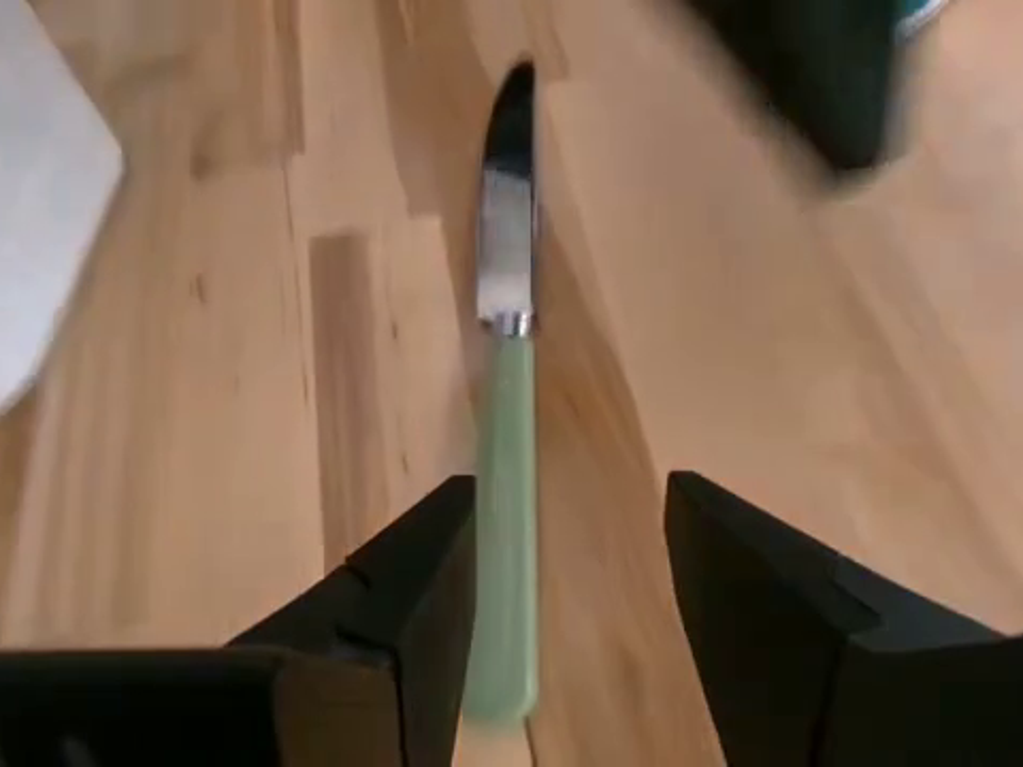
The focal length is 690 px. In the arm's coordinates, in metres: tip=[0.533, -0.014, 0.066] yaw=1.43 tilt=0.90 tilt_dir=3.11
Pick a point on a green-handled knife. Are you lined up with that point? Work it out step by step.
Green-handled knife: at (504, 659)
Going straight down, the gripper lands at: (591, 601)
Error right in the image ≈ -0.021 m
Error up in the image ≈ -0.014 m
Image right, in the arm's axes = (cos(yaw), sin(yaw)) = (cos(1.43), sin(1.43)) = (0.140, 0.990)
Image up, in the arm's axes = (-sin(yaw), cos(yaw)) = (-0.990, 0.140)
Move = error right × image right + error up × image up = -0.021 × (0.140, 0.990) + (-0.014) × (-0.990, 0.140) = (0.011, -0.023) m
Target = tip + move = (0.533, -0.014) + (0.011, -0.023) = (0.544, -0.037) m
Length of the move = √(0.011² + (-0.023)²) = 0.025 m
Lined up (within 0.02 m)? 0.025 ≥ 0.02, so no
